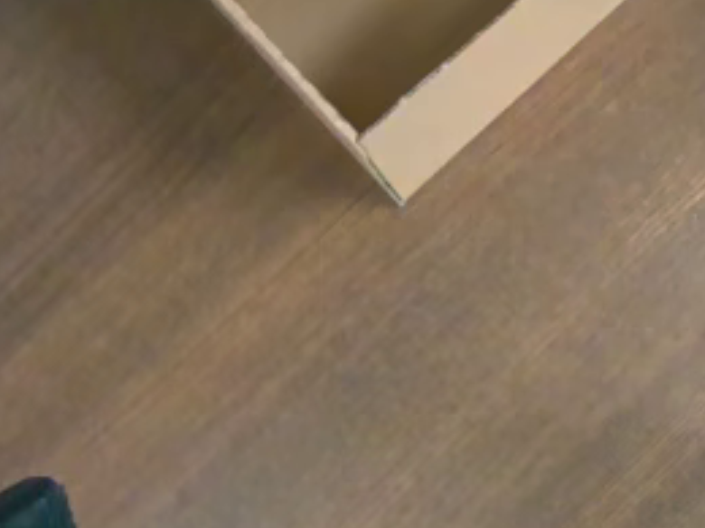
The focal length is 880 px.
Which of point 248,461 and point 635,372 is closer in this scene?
point 635,372

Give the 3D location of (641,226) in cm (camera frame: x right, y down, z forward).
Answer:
(12.8, -1.6, 37.5)

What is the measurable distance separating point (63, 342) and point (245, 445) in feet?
0.313

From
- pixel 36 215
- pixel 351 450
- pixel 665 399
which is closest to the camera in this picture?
pixel 665 399

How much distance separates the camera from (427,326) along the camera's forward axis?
0.391m

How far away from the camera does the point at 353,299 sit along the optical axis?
0.399 m

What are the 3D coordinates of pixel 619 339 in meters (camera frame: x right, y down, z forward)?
(0.116, 0.033, 0.372)

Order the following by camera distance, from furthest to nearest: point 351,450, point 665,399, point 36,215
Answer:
point 36,215 → point 351,450 → point 665,399

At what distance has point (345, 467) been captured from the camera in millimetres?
391

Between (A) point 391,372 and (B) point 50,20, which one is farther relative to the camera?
(B) point 50,20

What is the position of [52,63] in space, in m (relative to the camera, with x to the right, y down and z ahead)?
(-0.139, -0.096, 0.444)

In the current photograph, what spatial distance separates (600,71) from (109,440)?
273 millimetres

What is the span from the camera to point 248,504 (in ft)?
1.304

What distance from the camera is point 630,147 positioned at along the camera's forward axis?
0.381 metres

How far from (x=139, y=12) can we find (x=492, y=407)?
9.84 inches

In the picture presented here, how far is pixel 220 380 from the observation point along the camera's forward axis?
40.7 cm

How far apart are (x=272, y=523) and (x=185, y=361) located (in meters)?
0.080

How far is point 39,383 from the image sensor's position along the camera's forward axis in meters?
0.424

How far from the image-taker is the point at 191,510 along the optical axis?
15.84 inches

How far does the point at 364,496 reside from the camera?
38.7 cm

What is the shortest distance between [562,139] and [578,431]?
0.425 ft

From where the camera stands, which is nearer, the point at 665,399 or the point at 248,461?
the point at 665,399

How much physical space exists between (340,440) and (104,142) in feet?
0.579
